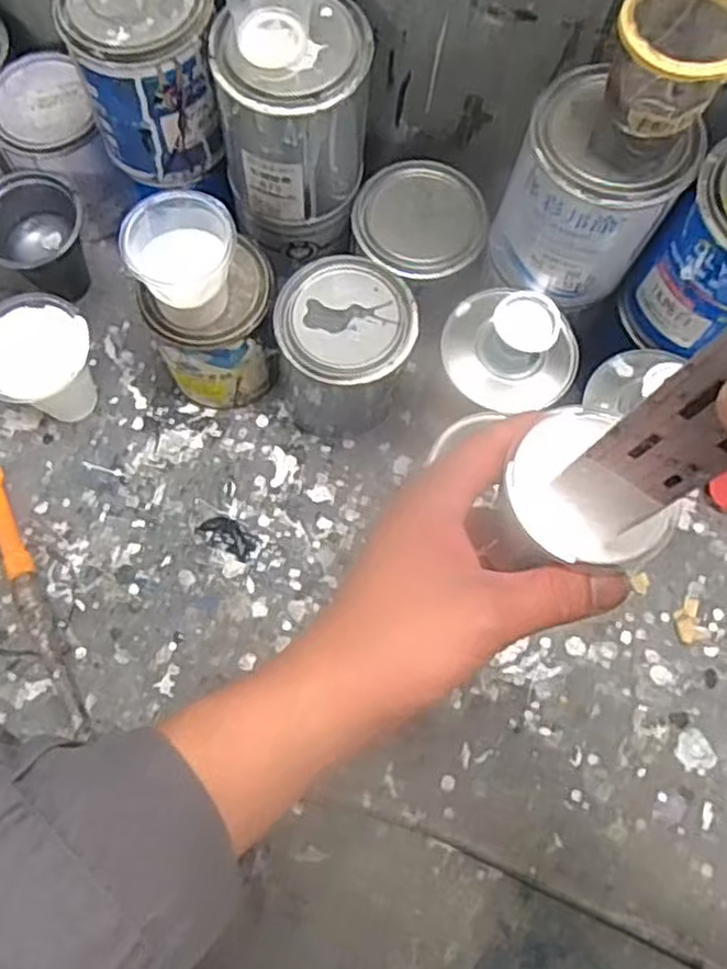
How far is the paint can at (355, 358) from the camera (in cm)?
66.0
